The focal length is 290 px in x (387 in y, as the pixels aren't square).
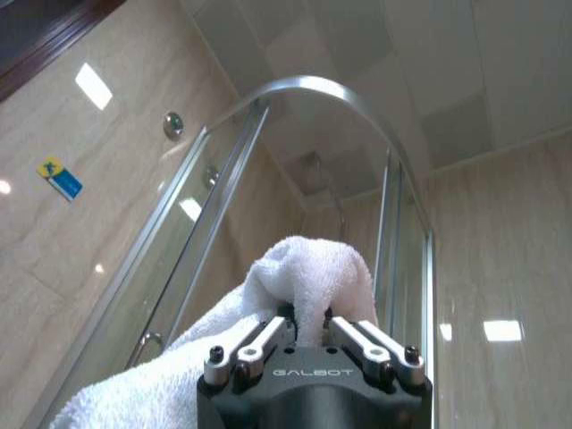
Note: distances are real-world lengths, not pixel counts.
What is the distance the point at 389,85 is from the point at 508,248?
730 millimetres

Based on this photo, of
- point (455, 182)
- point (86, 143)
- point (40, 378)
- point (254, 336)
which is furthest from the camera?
point (455, 182)

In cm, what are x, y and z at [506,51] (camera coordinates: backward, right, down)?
(-116.2, 86.7, -50.4)

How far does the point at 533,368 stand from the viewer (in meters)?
0.930

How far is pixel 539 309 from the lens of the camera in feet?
3.256

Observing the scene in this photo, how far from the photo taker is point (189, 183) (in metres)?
1.388

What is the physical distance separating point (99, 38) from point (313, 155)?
1.107 meters

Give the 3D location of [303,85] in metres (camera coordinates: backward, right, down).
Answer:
(-1.121, 0.051, -0.387)

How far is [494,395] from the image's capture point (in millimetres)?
943

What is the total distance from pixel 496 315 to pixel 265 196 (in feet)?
3.920

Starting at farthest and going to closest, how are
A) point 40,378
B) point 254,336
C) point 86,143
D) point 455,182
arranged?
point 455,182, point 86,143, point 40,378, point 254,336

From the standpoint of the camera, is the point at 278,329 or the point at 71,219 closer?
the point at 278,329

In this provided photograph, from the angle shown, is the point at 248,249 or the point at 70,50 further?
the point at 248,249

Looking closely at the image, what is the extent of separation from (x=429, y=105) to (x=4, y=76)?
1.722 m

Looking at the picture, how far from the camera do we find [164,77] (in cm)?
144.6

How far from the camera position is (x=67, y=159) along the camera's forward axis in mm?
1068

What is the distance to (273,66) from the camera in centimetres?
150.1

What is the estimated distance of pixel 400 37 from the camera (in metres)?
1.249

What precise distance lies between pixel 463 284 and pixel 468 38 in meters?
0.750

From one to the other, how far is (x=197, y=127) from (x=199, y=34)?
36.6 cm

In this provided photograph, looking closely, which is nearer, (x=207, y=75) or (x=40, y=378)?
(x=40, y=378)

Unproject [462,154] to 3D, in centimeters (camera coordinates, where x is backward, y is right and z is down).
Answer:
(-145.7, 86.8, -24.4)

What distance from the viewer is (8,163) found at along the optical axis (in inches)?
37.16
